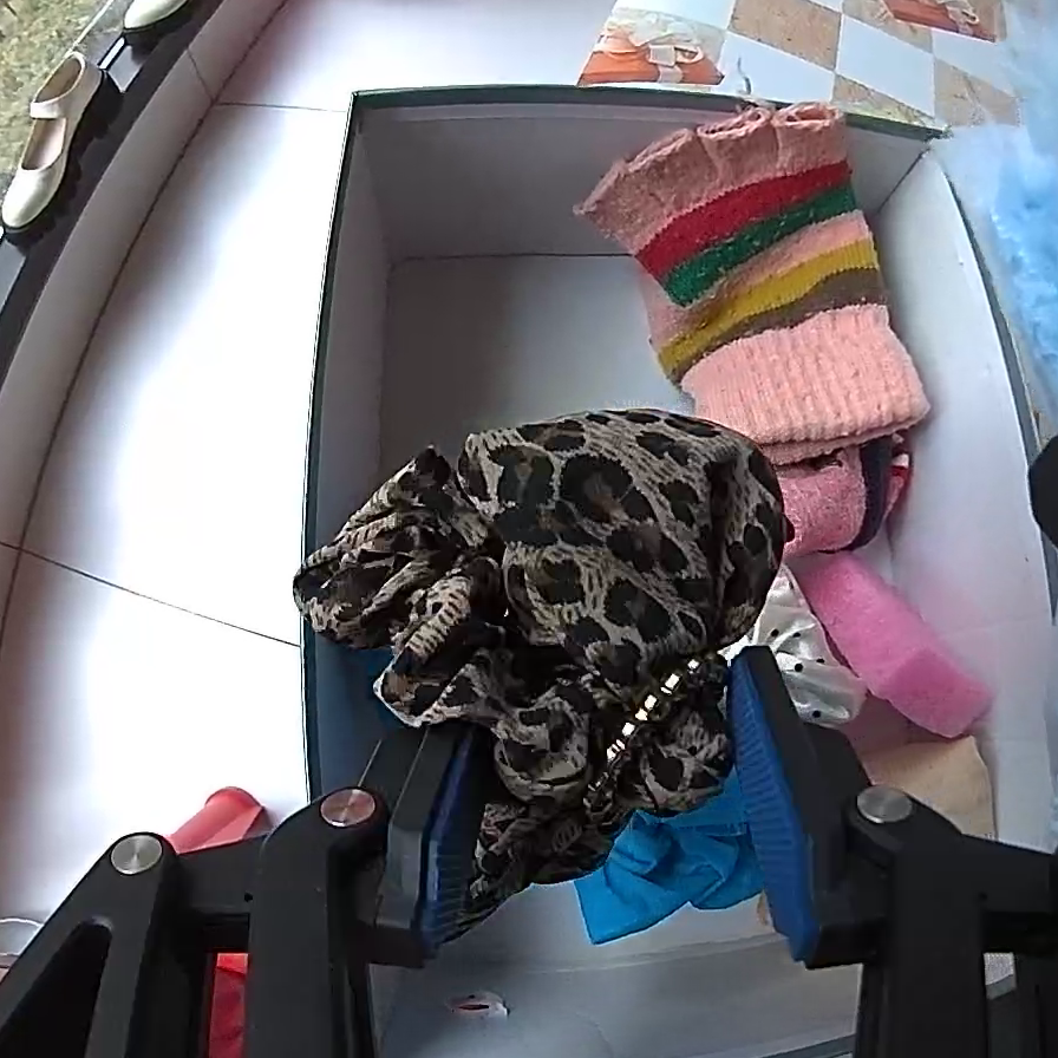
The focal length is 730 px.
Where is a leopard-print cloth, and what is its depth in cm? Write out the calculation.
Position in the image: (535, 579)
Edges: (479, 434), (684, 811)
Apparent span = √((684 − 479)² + (811 − 434)²) = 429 px
Physical span ≈ 6.2 cm
Distance from the camera = focal length × physical span / apparent span = 730 × 6.2 / 429 = 10.6 cm
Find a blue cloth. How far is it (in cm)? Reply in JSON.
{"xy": [699, 856], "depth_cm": 17.0}
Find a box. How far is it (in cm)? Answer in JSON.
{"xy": [469, 301], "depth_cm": 27.5}
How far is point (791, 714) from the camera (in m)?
0.096
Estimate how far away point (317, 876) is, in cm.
6.2
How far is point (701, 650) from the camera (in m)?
0.107
